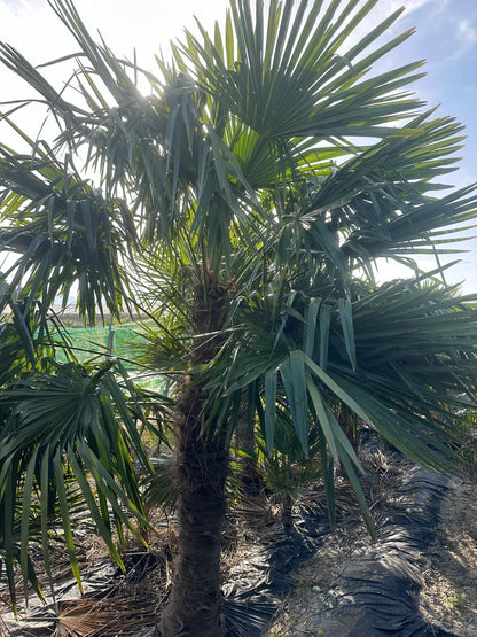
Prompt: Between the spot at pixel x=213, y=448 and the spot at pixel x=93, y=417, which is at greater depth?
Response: the spot at pixel x=213, y=448

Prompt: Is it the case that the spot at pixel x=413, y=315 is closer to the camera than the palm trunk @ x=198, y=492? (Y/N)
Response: Y

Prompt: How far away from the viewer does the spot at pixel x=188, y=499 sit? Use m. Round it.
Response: 2.0 m

